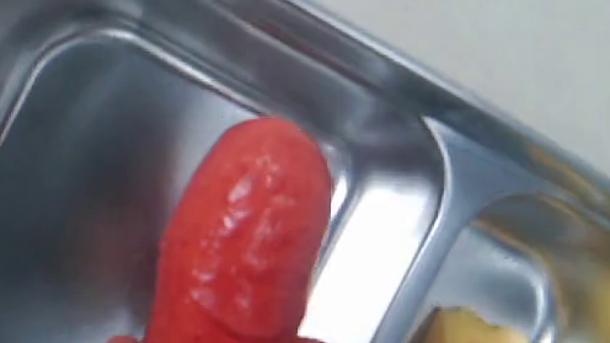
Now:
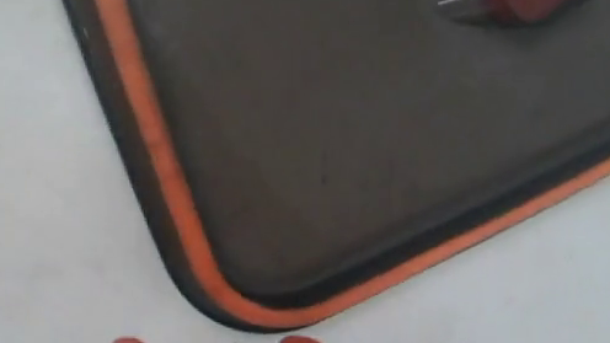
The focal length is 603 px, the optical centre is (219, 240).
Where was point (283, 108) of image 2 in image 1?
out of view
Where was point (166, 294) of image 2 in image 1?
out of view
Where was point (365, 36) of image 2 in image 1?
out of view
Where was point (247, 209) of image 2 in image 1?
out of view
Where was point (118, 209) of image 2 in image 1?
out of view
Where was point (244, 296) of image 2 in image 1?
out of view
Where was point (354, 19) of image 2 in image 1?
out of view
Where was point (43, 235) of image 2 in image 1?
out of view
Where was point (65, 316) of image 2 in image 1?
out of view
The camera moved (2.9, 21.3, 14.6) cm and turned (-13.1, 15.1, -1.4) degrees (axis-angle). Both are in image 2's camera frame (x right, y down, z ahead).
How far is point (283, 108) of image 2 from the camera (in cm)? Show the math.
Same point in image 1: out of view, so can't triangulate
Depth by eye ~ 17.2 cm
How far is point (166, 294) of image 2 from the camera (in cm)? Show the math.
Same point in image 1: out of view, so can't triangulate
Depth by eye ~ 17.5 cm
